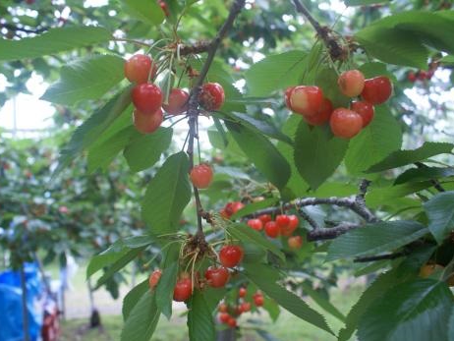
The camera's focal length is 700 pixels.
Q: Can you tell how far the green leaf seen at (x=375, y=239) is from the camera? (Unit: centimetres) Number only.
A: 48.1
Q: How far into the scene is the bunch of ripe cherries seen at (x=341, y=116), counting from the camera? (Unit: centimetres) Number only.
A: 48.3
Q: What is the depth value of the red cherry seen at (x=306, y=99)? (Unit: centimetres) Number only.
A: 48.1
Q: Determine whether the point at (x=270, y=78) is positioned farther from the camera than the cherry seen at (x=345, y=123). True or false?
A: true
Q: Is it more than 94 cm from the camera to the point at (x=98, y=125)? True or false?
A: false
